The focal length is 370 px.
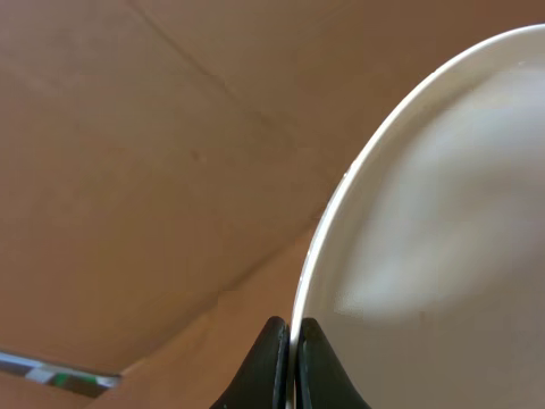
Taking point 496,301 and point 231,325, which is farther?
point 231,325

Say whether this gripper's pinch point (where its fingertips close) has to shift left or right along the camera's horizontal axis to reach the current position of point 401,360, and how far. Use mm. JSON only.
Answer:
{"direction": "right", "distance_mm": 39}

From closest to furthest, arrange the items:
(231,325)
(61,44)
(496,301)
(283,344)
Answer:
(283,344)
(496,301)
(61,44)
(231,325)

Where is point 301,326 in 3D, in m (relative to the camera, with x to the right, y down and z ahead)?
(0.007, 0.029, 0.086)

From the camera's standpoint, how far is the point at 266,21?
0.43 metres

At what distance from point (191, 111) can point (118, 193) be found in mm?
175

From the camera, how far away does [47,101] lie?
468 mm

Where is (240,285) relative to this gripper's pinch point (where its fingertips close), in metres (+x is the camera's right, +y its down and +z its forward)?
(-0.064, 0.119, 0.605)

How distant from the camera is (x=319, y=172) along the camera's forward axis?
1.888 feet

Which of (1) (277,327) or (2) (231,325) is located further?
(2) (231,325)

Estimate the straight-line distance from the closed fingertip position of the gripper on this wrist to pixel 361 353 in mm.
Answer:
35

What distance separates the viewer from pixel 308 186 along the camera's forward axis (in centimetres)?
59.0

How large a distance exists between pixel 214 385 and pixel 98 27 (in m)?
0.53

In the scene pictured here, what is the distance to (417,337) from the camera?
0.12 m

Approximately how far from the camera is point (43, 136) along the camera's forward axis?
19.50 inches

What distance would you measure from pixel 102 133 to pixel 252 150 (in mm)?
201

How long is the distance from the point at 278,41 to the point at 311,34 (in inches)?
1.63

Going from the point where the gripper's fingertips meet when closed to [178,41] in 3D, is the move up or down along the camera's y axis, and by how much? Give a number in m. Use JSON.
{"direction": "up", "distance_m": 0.226}

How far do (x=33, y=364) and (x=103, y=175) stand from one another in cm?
55.7

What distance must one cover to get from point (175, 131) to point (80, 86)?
122mm

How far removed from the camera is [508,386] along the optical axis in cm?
13.7

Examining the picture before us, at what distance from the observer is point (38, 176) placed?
53.0cm

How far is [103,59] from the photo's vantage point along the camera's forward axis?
444 mm

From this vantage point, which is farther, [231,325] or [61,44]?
[231,325]

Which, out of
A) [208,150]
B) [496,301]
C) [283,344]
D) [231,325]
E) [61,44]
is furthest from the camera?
[231,325]

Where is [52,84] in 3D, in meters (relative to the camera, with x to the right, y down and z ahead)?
(-0.263, -0.144, 0.455)

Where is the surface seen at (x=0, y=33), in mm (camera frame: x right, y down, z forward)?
(-297, -187, 417)
